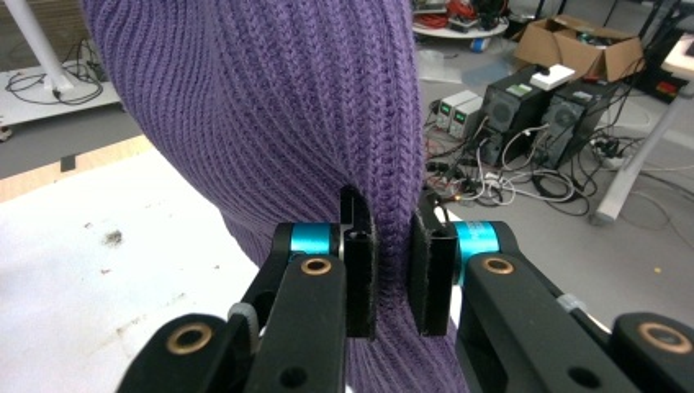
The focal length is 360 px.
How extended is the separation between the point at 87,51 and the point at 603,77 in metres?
3.03

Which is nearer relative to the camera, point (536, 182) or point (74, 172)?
point (74, 172)

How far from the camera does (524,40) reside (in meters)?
2.32

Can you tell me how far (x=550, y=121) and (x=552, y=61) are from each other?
0.90 m

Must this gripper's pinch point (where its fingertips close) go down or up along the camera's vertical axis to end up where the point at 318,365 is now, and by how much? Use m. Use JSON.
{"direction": "down", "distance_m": 0.018}

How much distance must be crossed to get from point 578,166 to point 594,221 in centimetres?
37.4

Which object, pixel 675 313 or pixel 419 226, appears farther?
pixel 675 313

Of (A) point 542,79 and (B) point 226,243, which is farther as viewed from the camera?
(A) point 542,79

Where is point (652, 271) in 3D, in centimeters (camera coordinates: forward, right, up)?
(121.8, 106.0, -25.6)

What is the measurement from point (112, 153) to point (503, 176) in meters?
1.47

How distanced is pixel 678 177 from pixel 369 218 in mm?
2138

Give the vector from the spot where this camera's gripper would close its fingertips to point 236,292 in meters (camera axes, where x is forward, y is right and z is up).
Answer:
(0.309, -0.139, -0.105)

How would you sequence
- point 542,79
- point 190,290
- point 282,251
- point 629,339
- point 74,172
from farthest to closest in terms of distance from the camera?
point 542,79 → point 74,172 → point 190,290 → point 282,251 → point 629,339

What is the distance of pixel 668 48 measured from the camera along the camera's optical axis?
2.11 metres

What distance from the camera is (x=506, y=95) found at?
1.45 m

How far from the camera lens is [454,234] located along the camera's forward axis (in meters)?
0.09

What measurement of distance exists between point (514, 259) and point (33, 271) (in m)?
0.56

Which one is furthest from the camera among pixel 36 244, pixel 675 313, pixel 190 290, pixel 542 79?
pixel 542 79

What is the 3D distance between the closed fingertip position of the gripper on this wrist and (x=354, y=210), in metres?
0.02

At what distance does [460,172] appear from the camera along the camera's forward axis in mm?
1592

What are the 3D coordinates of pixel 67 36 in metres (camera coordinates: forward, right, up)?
(2.306, -1.818, 1.048)

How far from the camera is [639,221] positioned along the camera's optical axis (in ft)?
4.57

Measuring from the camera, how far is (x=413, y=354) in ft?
0.45

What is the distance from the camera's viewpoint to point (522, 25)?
280.6 centimetres

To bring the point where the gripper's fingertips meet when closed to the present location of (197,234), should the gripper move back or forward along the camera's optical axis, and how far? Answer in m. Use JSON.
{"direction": "forward", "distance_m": 0.372}

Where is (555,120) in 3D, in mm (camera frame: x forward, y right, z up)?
(1522, 905, 331)

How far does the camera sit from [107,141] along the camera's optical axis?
1718 mm
